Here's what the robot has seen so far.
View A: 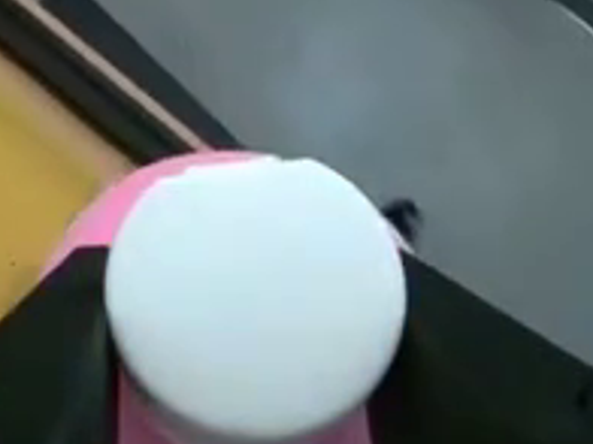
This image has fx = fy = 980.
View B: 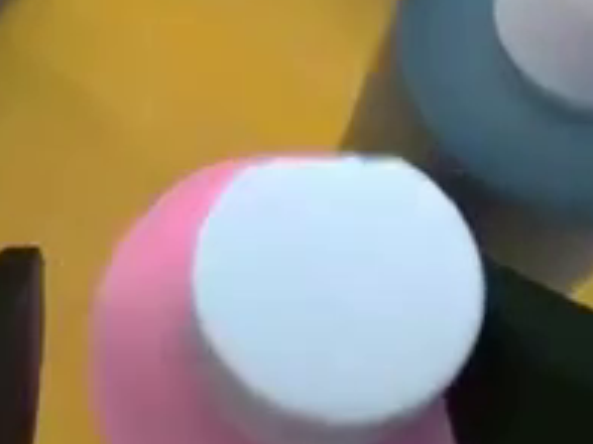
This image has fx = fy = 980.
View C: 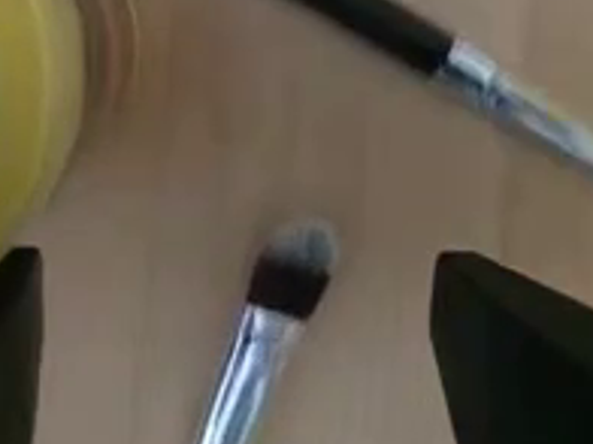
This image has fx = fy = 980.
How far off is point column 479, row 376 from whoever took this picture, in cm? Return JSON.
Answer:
{"answer_cm": 9.9}
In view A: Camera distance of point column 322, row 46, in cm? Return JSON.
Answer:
{"answer_cm": 164.5}
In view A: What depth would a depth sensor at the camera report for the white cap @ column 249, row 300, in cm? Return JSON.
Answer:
{"answer_cm": 8.9}
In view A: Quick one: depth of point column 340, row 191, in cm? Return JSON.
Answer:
{"answer_cm": 9.4}
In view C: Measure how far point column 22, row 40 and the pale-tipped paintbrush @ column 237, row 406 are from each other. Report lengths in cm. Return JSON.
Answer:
{"answer_cm": 8.7}
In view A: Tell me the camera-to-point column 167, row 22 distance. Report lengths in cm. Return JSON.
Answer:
{"answer_cm": 153.1}
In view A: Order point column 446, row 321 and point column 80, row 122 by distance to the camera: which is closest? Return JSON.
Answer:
{"answer": "point column 446, row 321"}
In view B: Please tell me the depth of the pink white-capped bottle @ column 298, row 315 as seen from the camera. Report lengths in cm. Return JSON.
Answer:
{"answer_cm": 9.0}
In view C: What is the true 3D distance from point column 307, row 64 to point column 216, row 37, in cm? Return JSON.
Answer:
{"answer_cm": 1.3}
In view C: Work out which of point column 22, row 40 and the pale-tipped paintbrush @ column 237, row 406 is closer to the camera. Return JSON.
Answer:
{"answer": "point column 22, row 40"}
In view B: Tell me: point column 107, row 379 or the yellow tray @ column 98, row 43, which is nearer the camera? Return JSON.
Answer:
{"answer": "point column 107, row 379"}
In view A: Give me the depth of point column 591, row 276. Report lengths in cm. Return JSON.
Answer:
{"answer_cm": 173.9}
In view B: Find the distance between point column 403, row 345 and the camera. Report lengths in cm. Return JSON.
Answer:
{"answer_cm": 9.0}
